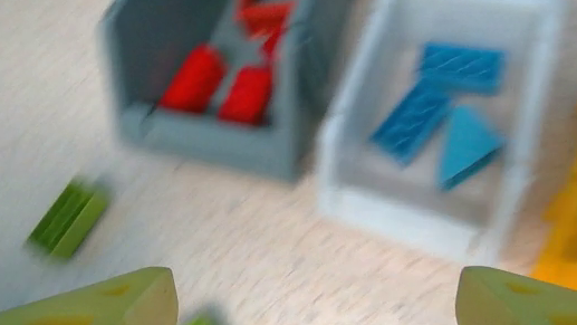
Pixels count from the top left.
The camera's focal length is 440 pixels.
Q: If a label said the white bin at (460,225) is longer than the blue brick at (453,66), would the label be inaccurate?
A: No
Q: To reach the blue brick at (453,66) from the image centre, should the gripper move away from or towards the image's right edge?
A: Towards
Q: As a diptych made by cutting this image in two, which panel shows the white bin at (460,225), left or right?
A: Right
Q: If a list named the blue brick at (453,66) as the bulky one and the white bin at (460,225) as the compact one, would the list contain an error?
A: Yes
